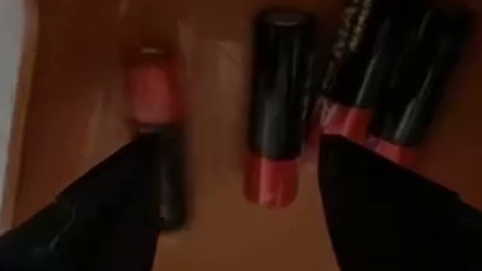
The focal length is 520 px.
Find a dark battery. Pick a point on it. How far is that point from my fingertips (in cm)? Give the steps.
Where the fingertips would meet: pixel (244, 149), depth ≈ 10.9 cm
Dark battery: pixel (283, 26), depth ≈ 12.1 cm
Ahead = object depth − fingertip depth = 12.1 − 10.9 = 1.2 cm
Right of the fingertips ≈ 1.0 cm
Down from the fingertips ≈ -2.7 cm
Distance = √(ahead² + right² + down²) = √(1.2² + 1.0² + (-2.7)²) = 3.1 cm
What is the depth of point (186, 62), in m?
0.131
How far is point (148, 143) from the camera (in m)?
0.096
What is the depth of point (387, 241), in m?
0.072
